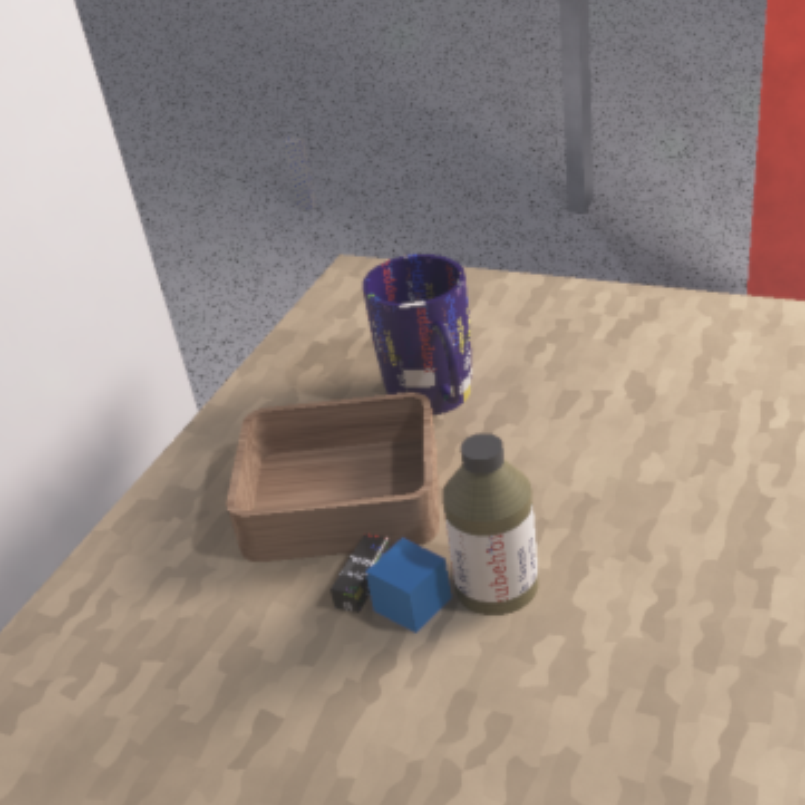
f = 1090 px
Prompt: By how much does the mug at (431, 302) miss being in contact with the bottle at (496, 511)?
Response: Roughly 0.158 meters

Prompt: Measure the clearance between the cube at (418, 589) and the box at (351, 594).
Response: Roughly 0.010 meters

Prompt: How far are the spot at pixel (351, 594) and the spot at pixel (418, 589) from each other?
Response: Roughly 0.059 meters

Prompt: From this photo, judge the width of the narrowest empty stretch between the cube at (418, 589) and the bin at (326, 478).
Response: Roughly 0.034 meters

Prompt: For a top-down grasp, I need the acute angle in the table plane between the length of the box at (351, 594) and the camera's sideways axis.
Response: Roughly 67 deg

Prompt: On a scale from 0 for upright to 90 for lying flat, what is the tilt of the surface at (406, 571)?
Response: Roughly 90 deg

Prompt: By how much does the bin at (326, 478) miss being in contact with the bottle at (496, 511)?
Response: Roughly 0.044 meters

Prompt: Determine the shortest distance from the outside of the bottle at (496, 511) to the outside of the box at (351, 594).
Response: Roughly 0.060 meters

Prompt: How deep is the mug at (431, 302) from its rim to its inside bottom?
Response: Roughly 0.122 meters

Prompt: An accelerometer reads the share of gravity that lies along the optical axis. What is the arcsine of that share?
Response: Roughly 35 deg

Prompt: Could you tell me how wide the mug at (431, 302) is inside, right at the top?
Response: Roughly 0.084 meters

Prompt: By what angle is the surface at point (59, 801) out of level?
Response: Roughly 0 deg

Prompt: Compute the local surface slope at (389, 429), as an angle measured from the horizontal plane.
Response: Roughly 89 deg

